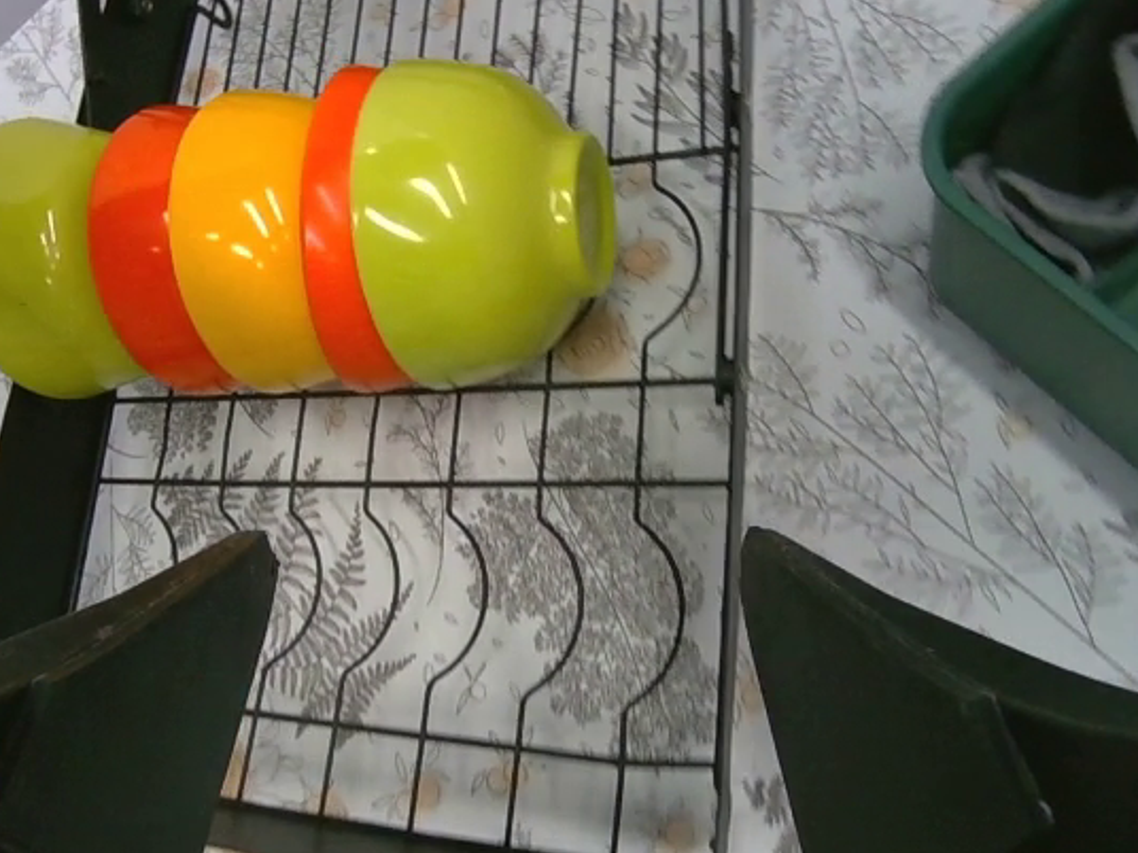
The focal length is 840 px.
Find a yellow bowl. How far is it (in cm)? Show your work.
Position in the image: (240, 155)
Edges: (236, 92), (254, 387)
Size in pixels = sqrt((254 - 236)**2 + (387 - 92)**2) = 296 px
True size ~ 10.0 cm
Depth = focal length * true size / size in pixels = 840 * 10.0 / 296 = 28.4 cm
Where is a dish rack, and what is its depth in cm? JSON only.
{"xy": [491, 707], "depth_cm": 31.0}
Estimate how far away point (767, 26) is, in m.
0.337
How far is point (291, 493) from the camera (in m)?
0.362
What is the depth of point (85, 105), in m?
0.360
